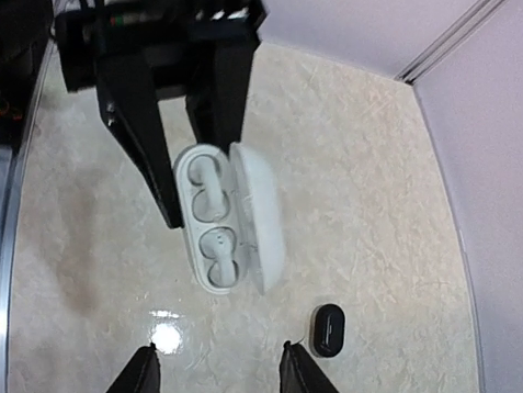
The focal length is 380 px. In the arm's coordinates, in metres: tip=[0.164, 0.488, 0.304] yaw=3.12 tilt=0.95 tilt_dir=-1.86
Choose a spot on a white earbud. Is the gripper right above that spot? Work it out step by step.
White earbud: at (217, 243)
Where the gripper would land: (118, 348)
Error right in the image ≈ 0.015 m
Error up in the image ≈ 0.046 m
Image right, in the arm's axes = (cos(yaw), sin(yaw)) = (cos(3.12), sin(3.12)) = (-1.000, 0.022)
Image up, in the arm's axes = (-sin(yaw), cos(yaw)) = (-0.022, -1.000)
Move = error right · image right + error up · image up = 0.015 · (-1.000, 0.022) + 0.046 · (-0.022, -1.000) = (-0.016, -0.046) m
Goal = tip + move = (0.164, 0.488) + (-0.016, -0.046) = (0.148, 0.442) m
Length of the move = √((-0.016)² + (-0.046)²) = 0.049 m
Lined up (within 0.02 m)? 0.049 ≥ 0.02, so no
